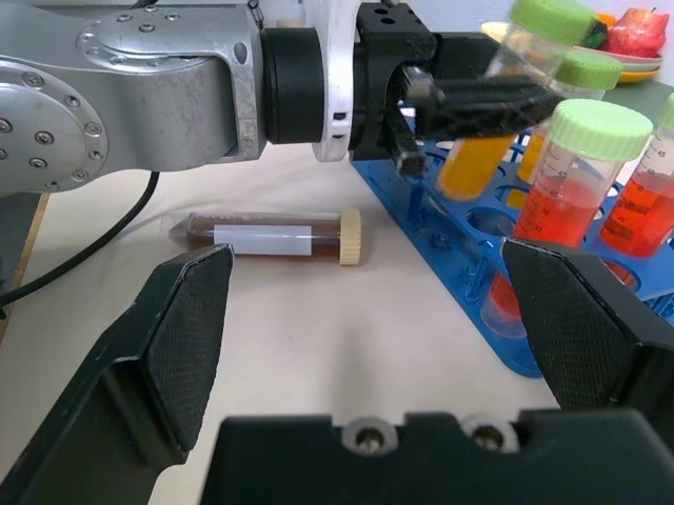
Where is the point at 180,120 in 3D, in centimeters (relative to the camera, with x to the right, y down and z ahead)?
(-5.5, -4.8, 15.0)

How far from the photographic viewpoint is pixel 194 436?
0.241 feet

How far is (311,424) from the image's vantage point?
0.05 metres

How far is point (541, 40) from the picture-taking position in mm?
182

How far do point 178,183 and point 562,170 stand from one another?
25.6cm

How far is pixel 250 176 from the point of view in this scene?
1.071ft

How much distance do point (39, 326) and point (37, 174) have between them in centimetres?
9.3

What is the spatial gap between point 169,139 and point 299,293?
0.361 ft

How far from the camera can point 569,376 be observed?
7.5 centimetres

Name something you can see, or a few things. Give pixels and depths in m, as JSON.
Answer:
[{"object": "dark brownish cream-capped labelled tube", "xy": [270, 233], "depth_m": 0.230}]

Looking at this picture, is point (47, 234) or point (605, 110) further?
point (47, 234)

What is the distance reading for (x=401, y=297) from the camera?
0.771 feet

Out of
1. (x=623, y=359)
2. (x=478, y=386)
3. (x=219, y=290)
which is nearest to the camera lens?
(x=623, y=359)

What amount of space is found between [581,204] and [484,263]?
0.06m

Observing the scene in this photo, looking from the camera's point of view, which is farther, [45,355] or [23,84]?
[45,355]

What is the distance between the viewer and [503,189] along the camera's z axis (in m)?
0.26

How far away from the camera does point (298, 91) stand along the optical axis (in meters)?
0.16

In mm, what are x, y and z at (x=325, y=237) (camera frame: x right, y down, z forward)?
(-4, -8, 238)
